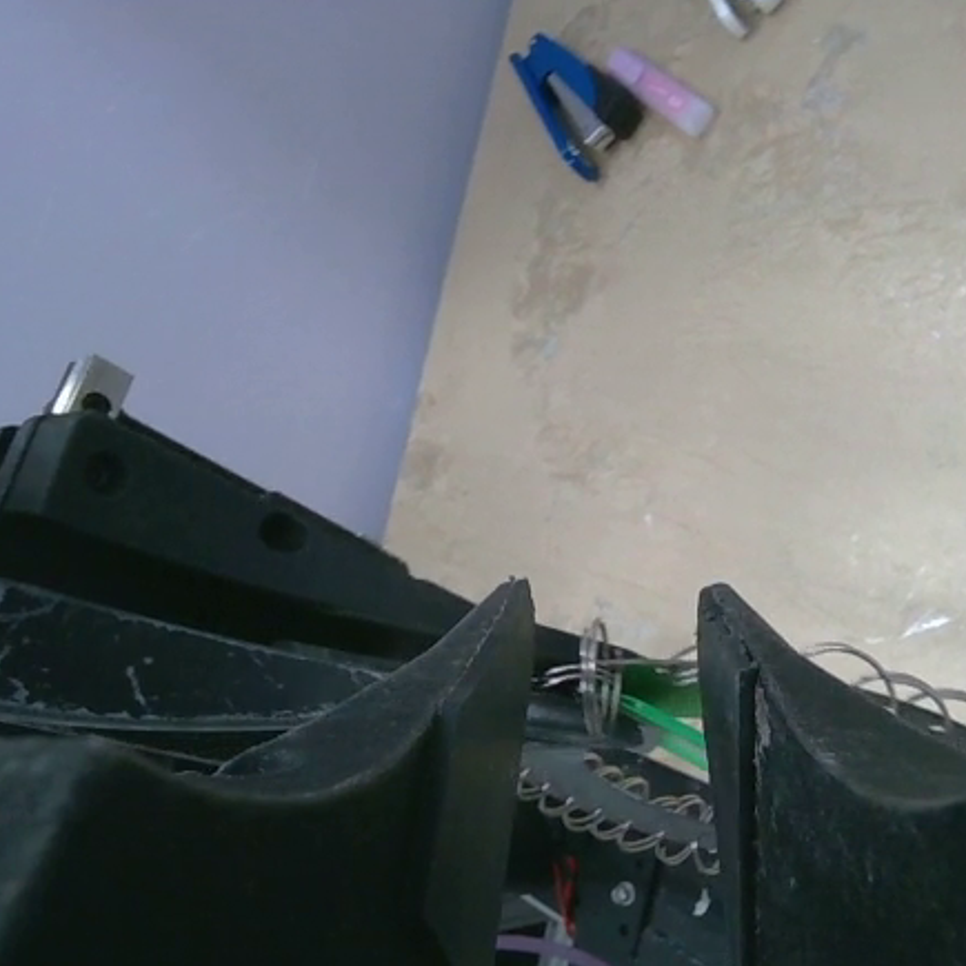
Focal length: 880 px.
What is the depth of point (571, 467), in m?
0.625
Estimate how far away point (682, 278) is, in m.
0.586
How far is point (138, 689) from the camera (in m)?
0.152
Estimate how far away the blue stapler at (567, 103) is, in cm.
63.2
